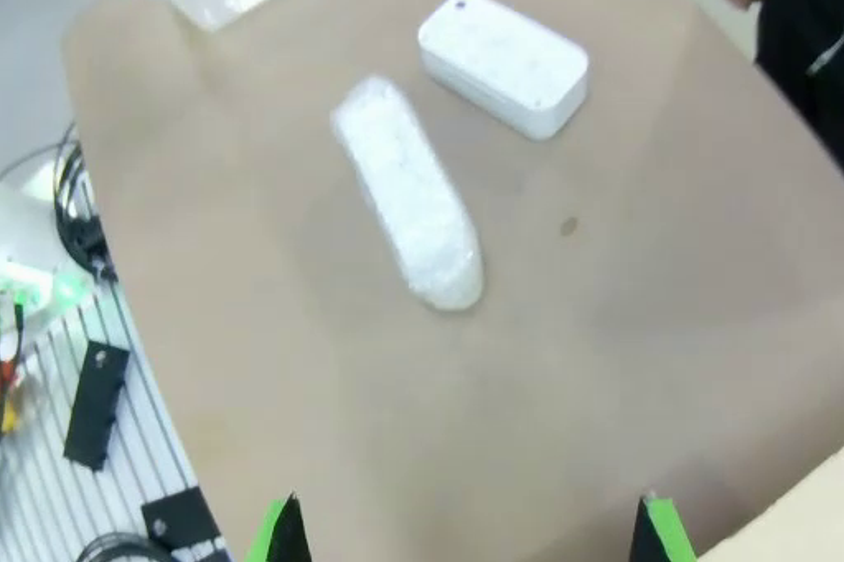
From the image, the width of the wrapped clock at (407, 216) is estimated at fifty-three millimetres.
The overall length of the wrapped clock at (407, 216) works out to one hundred eighty-three millimetres.
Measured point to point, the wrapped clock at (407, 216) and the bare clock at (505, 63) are one hundred fifty-nine millimetres apart.
